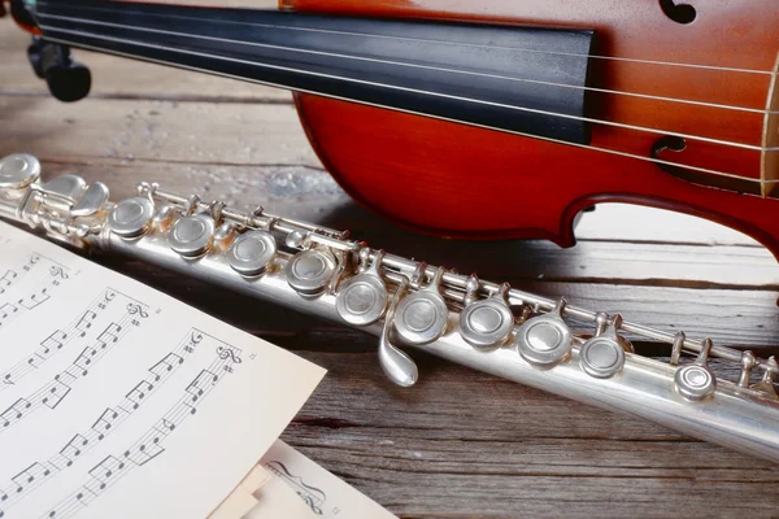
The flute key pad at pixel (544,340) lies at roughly 15 inches from the camera.
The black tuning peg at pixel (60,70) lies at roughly 21 inches from the camera.
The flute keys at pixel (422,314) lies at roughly 15 inches from the camera.
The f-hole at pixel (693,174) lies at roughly 16 inches from the camera.
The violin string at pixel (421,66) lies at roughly 16 inches from the camera.
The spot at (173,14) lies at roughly 18 inches from the camera.
